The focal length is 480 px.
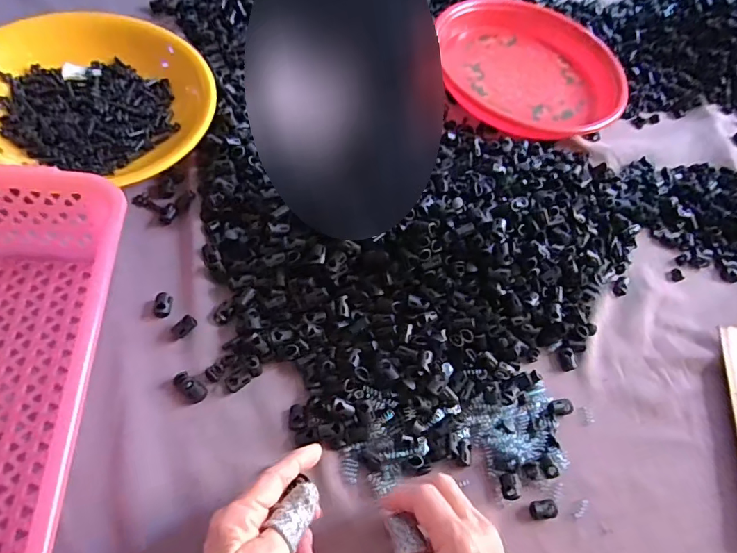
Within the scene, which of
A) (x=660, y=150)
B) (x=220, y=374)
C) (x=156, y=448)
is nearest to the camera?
(x=156, y=448)

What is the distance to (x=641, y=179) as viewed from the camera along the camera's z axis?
581mm

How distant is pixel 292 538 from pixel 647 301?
424 mm

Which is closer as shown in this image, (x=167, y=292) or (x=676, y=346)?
(x=167, y=292)

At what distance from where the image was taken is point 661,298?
507 mm

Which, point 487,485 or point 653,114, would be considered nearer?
point 487,485

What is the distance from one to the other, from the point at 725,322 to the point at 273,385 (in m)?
0.466

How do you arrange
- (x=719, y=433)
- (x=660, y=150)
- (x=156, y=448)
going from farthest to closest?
(x=660, y=150)
(x=719, y=433)
(x=156, y=448)

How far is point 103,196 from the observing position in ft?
1.251

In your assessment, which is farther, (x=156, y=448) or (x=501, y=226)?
(x=501, y=226)

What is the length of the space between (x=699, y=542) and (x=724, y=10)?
2.369 feet

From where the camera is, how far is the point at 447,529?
28.1 cm

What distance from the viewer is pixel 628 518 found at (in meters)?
0.379

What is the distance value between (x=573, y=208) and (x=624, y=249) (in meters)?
0.085

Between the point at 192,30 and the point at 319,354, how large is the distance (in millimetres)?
434

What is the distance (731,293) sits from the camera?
0.528 meters

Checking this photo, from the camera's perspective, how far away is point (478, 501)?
36.5 cm

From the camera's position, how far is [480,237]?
1.412 ft

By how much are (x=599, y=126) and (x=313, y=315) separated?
0.441 meters

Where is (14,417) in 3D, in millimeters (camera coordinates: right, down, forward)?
(-261, 105, 346)

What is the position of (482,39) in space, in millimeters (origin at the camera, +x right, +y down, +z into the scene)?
(153, -314, 679)

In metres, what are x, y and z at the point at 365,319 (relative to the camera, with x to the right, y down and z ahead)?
(-0.003, 0.038, 0.408)

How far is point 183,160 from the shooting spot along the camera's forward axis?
488 millimetres
